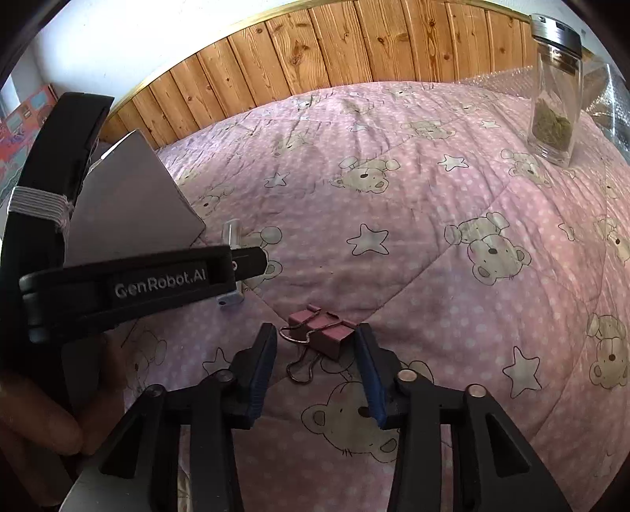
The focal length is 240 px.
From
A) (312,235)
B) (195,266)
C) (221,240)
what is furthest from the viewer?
(221,240)

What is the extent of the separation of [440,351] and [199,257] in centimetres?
11.5

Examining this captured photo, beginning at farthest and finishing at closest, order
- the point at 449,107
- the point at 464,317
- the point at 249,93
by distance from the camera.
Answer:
1. the point at 249,93
2. the point at 449,107
3. the point at 464,317

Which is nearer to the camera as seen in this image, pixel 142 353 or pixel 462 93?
pixel 142 353

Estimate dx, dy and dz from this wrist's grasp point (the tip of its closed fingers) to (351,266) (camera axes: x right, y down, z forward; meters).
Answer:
(0.021, -0.037, 0.020)

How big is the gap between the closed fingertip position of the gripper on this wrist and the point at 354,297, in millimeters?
30

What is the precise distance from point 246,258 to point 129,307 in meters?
0.090

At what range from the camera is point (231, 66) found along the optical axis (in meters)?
0.378

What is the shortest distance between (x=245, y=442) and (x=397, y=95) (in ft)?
1.586

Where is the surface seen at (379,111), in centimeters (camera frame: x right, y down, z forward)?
(9.3, -22.5, 28.9)

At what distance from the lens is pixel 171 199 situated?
0.587 feet

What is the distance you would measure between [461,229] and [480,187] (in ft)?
0.190

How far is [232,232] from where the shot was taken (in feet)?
0.646

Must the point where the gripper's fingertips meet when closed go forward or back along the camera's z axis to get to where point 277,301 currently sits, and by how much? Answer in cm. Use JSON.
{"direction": "forward", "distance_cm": 2.0}

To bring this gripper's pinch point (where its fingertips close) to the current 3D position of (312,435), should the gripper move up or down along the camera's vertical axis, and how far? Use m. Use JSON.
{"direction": "down", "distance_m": 0.046}

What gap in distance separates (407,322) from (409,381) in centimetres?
5.1

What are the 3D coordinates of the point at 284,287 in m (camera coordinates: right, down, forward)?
(-0.019, 0.013, 0.154)

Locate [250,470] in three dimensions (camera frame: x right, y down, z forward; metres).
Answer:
(-0.034, 0.106, 0.090)

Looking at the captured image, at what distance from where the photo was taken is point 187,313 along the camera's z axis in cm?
16.3

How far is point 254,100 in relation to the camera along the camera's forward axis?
0.455 meters

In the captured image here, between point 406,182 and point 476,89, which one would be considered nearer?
point 406,182

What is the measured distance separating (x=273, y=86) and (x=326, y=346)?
0.545 metres

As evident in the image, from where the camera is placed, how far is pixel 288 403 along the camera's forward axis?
0.110m

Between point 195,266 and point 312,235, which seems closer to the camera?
point 195,266

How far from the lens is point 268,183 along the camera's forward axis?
234 millimetres

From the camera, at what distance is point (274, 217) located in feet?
0.651

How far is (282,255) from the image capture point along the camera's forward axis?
17.1 cm
